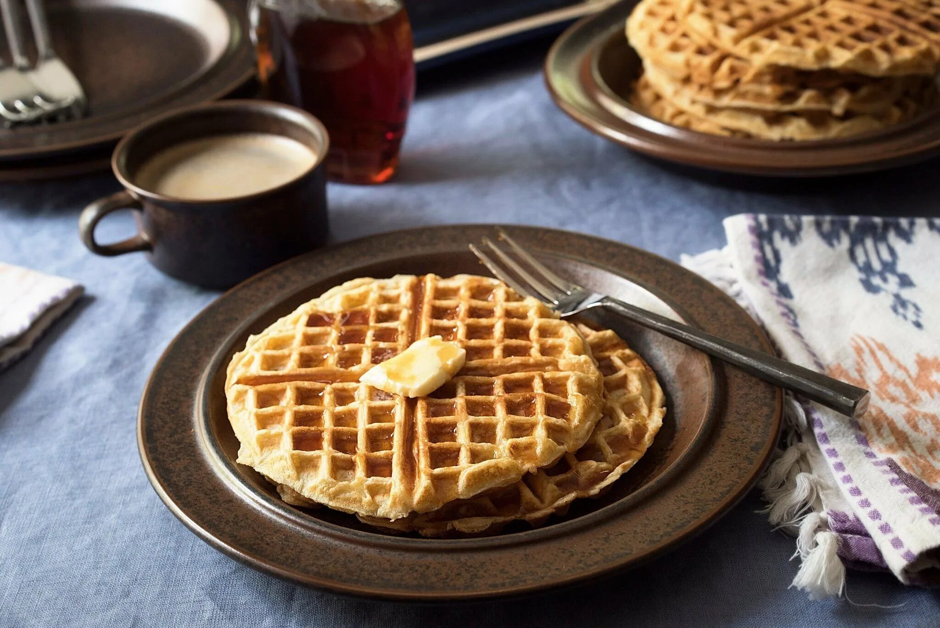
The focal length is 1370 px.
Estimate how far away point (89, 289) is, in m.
0.749
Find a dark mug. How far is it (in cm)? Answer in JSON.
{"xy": [226, 219], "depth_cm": 69.2}
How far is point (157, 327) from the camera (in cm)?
71.5
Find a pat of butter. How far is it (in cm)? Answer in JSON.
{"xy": [417, 367], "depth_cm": 58.2}
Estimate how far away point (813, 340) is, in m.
0.638
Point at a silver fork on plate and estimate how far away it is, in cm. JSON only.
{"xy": [693, 337], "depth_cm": 59.8}
